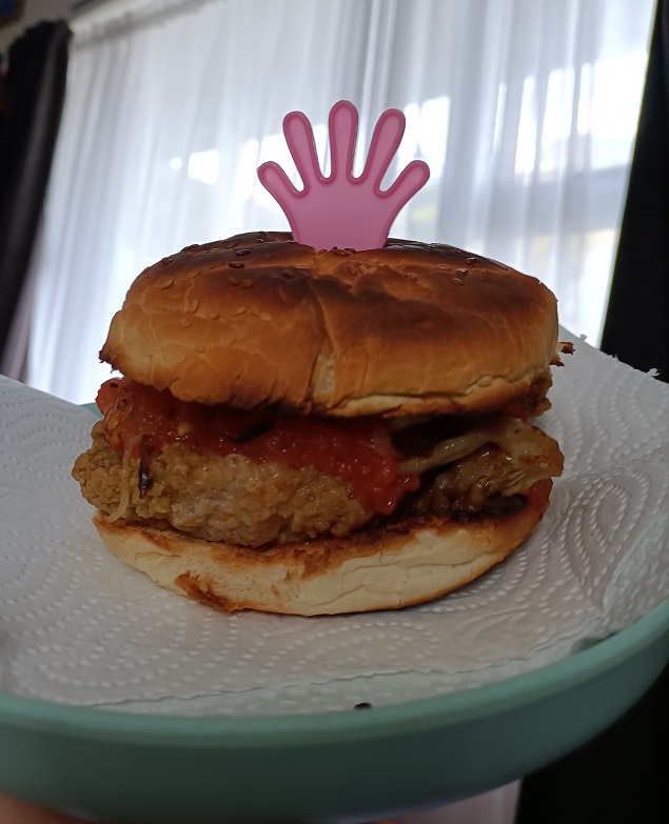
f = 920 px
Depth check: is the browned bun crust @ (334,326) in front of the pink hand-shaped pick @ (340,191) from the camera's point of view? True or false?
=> true
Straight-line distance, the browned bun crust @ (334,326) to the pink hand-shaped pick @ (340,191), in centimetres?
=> 5.2 centimetres
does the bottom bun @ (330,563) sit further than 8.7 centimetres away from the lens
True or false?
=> true
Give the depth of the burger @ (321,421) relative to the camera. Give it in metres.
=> 0.209 metres
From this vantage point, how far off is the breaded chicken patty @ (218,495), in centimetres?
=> 21.0 centimetres
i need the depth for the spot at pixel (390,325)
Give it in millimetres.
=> 200 millimetres
